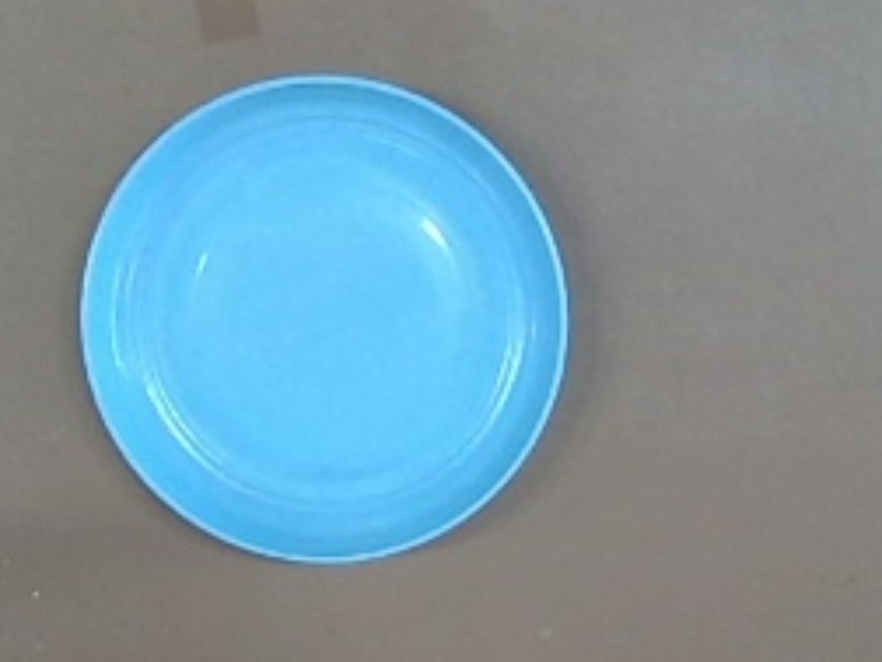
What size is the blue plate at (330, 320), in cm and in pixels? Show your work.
True span ~ 20.1 cm
Edge pixels: (78, 320), (568, 320)
Span in pixels = 568 - 78 = 490 px
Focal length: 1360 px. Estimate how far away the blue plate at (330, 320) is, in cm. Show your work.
Distance from the camera = focal length * true span / span in pixels = 1360 * 20.1 / 490 = 55.8 cm
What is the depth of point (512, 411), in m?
0.568
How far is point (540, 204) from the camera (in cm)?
57.0
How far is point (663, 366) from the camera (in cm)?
57.9
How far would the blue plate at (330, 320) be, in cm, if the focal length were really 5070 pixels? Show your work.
Distance from the camera = focal length * true span / span in pixels = 5070 * 20.1 / 490 = 208.0 cm
